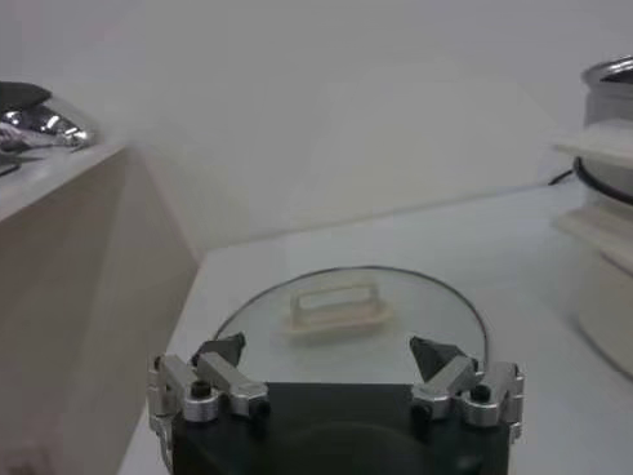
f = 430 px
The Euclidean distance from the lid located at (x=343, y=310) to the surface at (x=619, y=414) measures 23 cm.
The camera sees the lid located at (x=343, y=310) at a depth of 41 cm.
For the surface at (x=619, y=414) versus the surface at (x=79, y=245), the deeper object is the surface at (x=79, y=245).
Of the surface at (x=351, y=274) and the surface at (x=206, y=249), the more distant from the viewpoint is the surface at (x=206, y=249).
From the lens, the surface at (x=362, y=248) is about 61 cm away.
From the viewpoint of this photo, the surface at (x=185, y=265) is 72 cm away.
